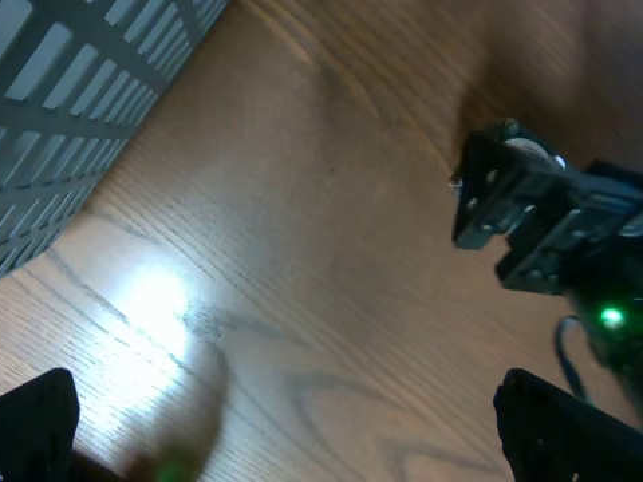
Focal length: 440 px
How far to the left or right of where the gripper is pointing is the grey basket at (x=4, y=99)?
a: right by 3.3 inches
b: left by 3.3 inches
b
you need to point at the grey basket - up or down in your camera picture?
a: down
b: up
b
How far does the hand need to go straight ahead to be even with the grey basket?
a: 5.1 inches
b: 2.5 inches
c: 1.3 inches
b
